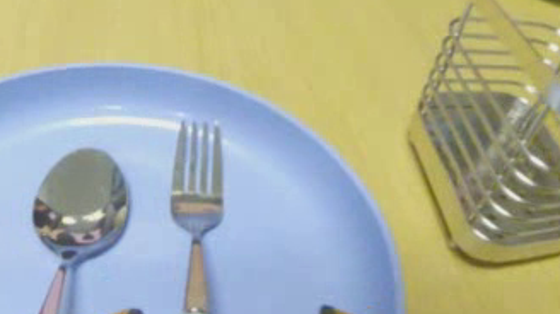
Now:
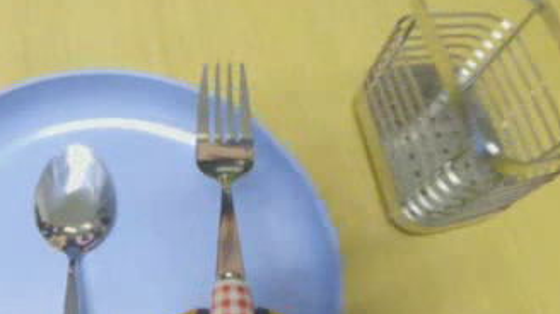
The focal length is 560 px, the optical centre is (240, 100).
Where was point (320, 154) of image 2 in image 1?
[369, 180]
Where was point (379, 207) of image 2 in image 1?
[441, 234]
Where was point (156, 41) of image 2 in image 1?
[195, 67]
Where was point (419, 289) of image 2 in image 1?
out of view
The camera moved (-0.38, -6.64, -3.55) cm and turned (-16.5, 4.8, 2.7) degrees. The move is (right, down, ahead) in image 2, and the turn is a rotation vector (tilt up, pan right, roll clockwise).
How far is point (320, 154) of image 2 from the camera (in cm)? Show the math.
Same point in image 1: (369, 180)
Lens distortion: too large to triangulate
Depth by eye ~ 29.3 cm
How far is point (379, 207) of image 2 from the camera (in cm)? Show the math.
Same point in image 1: (441, 234)
Lens distortion: too large to triangulate
Depth by eye ~ 28.0 cm
